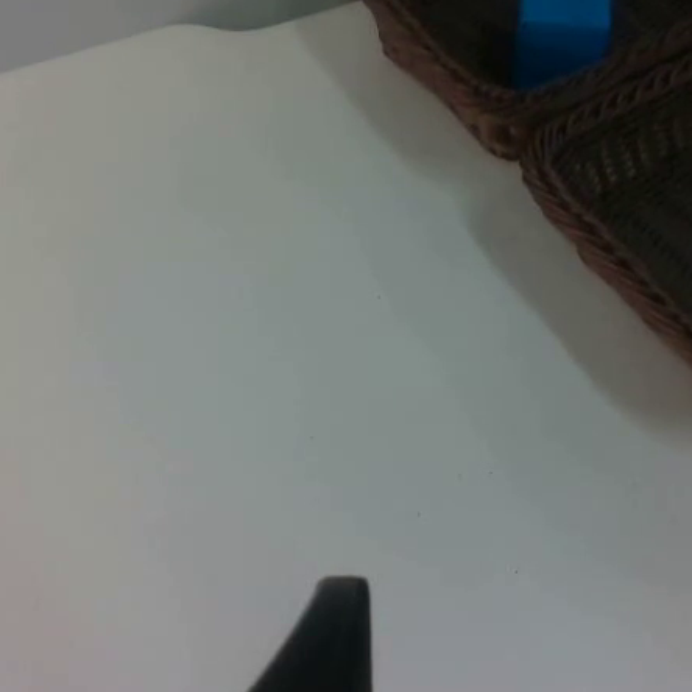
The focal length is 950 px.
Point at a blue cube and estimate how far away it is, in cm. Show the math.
Location: (564, 31)
Edges: (515, 38), (610, 38)
Apparent size = 610 - 515 = 95 px
Real size ~ 5.2 cm
Depth = focal length * real size / apparent size = 950 * 5.2 / 95 = 52.0 cm
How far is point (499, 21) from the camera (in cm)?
61.1
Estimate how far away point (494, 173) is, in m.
0.559
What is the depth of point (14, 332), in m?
0.503
